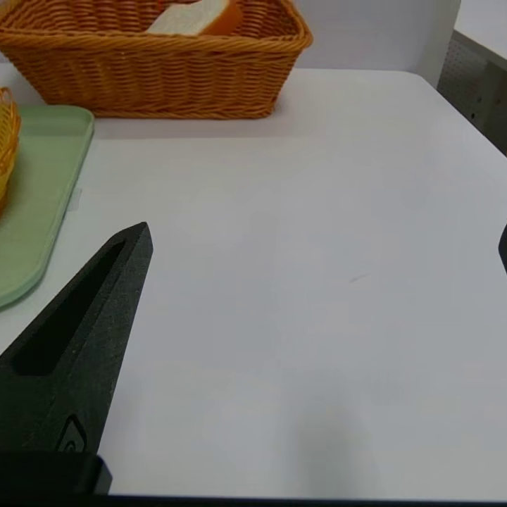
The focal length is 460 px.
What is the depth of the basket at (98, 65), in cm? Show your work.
Actual size ≈ 25.5 cm
Edge pixels: (9, 59), (296, 59)
Size in the image = 296 - 9 = 287 px
Depth = focal length · actual size / size in the image = 460 · 25.5 / 287 = 40.9 cm
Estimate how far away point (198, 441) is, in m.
0.213
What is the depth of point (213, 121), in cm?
46.9
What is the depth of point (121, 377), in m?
0.235
